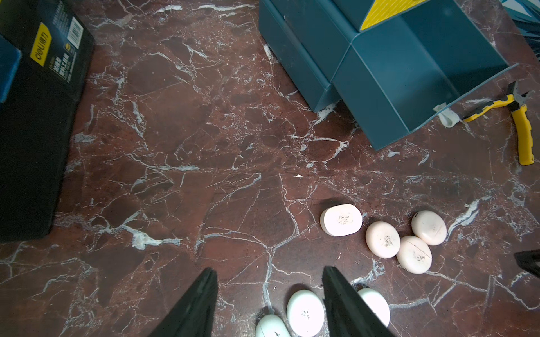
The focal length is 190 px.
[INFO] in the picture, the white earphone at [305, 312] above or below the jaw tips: Below
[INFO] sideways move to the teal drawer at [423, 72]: Right by 24 centimetres
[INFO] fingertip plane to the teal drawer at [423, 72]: 26 centimetres
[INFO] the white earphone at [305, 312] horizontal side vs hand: Right
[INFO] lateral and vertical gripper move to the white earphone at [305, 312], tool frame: Right by 5 centimetres, down by 18 centimetres
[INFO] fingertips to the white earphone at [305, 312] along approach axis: 8 centimetres
